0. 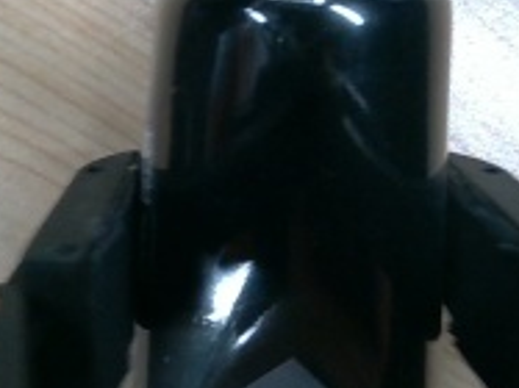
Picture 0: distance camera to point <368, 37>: 0.071m.
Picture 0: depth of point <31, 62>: 0.104m.
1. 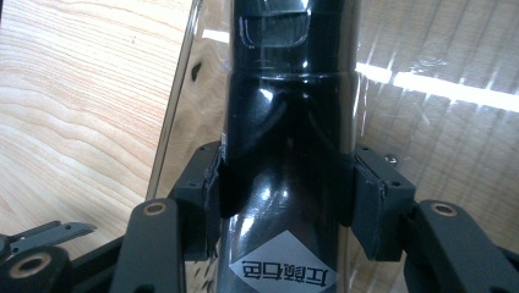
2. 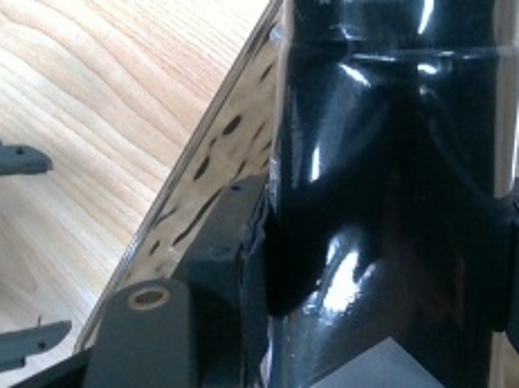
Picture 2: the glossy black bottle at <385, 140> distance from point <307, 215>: 0.018m.
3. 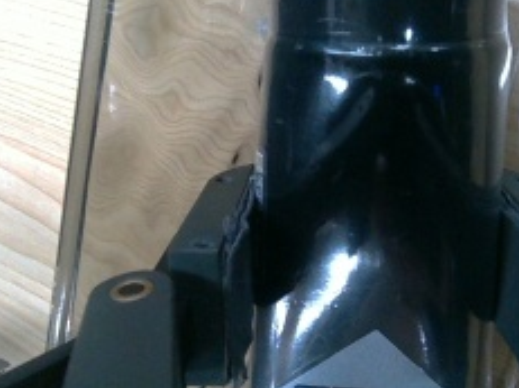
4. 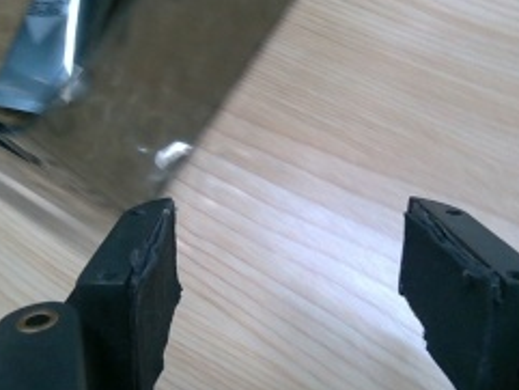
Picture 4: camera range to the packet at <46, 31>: 0.248m.
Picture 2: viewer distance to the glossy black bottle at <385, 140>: 0.070m.
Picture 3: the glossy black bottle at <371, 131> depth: 0.071m.
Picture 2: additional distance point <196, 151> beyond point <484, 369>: 0.072m.
